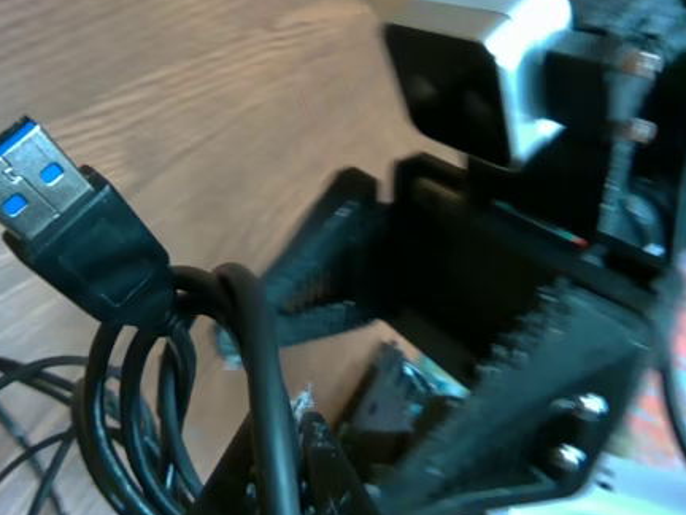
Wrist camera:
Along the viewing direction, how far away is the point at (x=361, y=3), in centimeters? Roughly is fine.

77

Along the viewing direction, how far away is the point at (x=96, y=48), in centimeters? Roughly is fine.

42

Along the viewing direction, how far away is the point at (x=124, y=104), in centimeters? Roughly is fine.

42

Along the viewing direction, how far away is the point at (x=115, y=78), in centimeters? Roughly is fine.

42

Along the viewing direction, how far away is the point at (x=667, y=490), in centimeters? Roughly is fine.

35

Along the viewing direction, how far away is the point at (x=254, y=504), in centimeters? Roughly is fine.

6

